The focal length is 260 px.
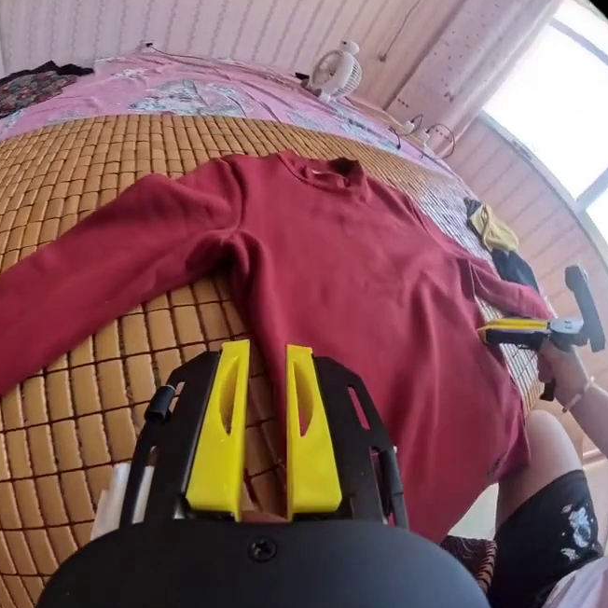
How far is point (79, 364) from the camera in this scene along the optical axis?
157 millimetres

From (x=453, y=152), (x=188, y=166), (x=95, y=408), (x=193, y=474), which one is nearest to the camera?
(x=193, y=474)

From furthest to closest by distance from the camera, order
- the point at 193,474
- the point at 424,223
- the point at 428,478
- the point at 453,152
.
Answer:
the point at 453,152
the point at 424,223
the point at 428,478
the point at 193,474

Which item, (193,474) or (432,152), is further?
(432,152)

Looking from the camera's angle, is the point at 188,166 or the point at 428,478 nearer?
the point at 428,478

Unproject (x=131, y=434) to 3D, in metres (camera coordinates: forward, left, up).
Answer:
(0.150, 0.126, -0.093)

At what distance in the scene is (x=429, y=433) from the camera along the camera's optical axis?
243 millimetres

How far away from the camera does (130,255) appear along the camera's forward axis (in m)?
0.206

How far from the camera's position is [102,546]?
29 millimetres

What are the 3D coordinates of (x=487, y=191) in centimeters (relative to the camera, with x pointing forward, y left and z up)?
(139.4, -116.9, 74.3)

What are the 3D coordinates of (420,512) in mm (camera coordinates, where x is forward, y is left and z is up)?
(195, -123, -199)

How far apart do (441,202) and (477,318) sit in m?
0.473

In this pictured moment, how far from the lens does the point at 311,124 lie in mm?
690

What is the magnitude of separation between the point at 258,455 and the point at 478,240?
0.857m

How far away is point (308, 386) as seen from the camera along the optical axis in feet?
0.309

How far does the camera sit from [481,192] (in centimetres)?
142.4

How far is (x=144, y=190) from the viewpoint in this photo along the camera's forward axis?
0.224 metres

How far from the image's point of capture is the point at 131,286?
0.199 m

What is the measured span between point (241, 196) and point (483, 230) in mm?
776

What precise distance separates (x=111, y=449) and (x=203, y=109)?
71.0 centimetres

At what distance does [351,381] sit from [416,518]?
0.220 meters

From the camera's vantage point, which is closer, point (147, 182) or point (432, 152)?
point (147, 182)

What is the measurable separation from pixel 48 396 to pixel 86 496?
8.4 cm
